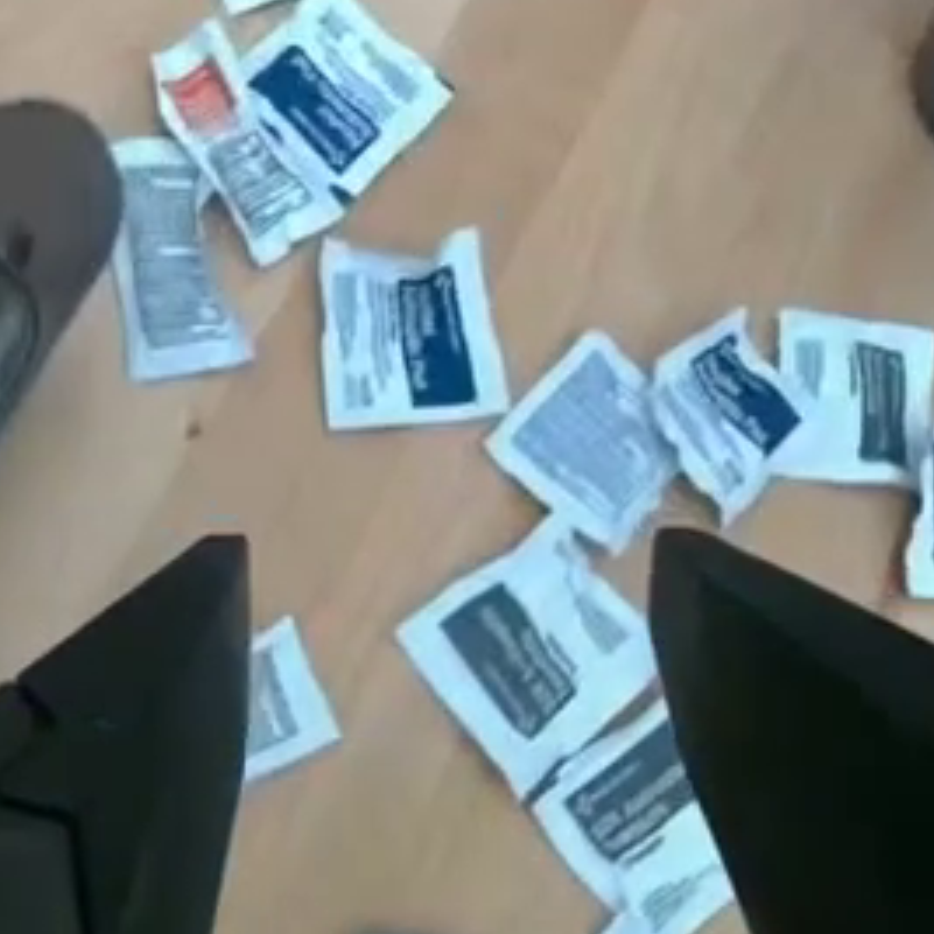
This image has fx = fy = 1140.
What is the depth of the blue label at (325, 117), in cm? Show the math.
Physical span ~ 3.4 cm
Edge pixels: (272, 64), (361, 153)
Apparent span = sqrt((361 - 272)**2 + (153 - 64)**2) = 126 px
Depth = focal length * physical span / apparent span = 1140 * 3.4 / 126 = 30.8 cm
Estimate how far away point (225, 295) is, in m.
0.285
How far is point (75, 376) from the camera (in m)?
0.271
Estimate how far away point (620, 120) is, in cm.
33.3
